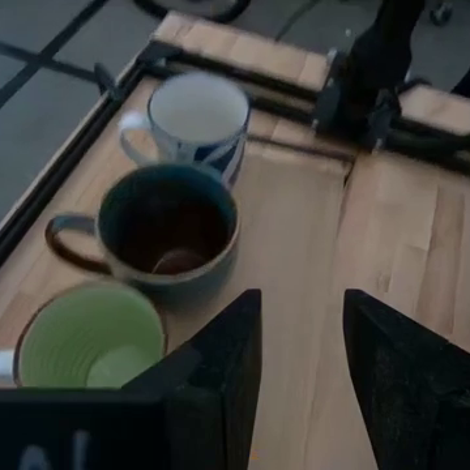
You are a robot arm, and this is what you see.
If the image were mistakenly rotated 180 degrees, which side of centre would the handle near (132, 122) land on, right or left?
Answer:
right
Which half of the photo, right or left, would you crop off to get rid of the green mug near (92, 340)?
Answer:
left
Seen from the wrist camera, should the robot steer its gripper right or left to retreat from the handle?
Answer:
right
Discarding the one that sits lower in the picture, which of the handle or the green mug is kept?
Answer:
the handle
